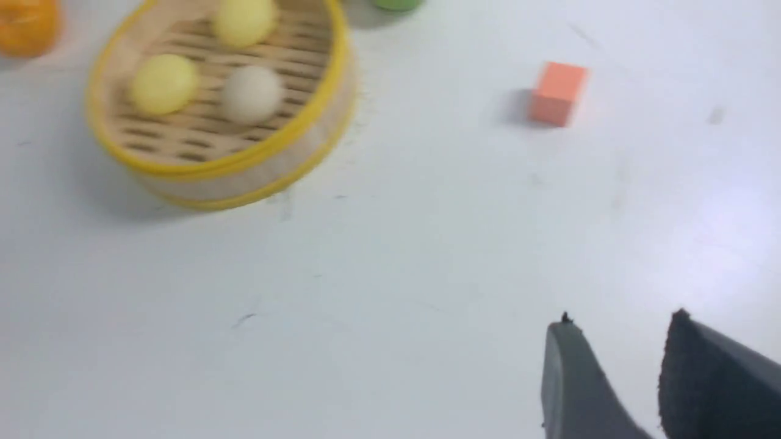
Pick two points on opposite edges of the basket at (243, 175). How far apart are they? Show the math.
True size ≈ 22.8 cm
Edges: (85, 104), (354, 104)
Size in the image = 354 − 85 = 269 px
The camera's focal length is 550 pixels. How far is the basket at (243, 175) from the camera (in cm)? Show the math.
Depth = focal length × true size / size in the image = 550 × 22.8 / 269 = 46.6 cm
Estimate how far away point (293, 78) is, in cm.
49.1
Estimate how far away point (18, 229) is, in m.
0.516
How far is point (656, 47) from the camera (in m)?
0.474
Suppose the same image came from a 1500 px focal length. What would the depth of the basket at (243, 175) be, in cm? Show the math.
Depth = focal length × true size / size in the image = 1500 × 22.8 / 269 = 127.1 cm
